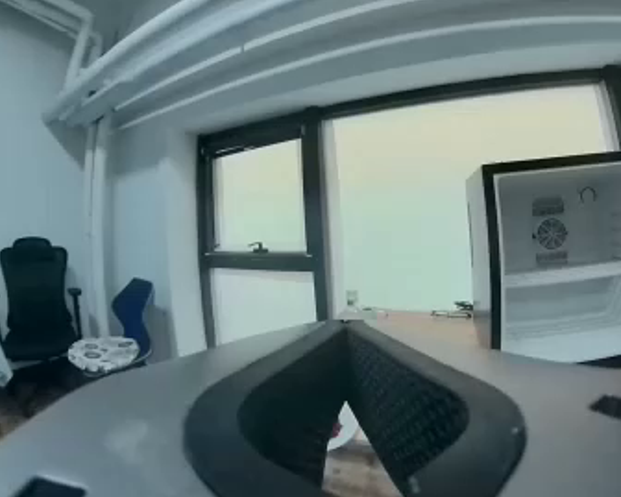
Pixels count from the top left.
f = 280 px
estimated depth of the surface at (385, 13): 89 cm
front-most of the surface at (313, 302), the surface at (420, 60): The surface at (420, 60)
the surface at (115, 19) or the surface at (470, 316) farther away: The surface at (115, 19)
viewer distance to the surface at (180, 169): 174 cm
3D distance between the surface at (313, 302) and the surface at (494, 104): 145 cm
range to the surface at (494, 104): 109 cm
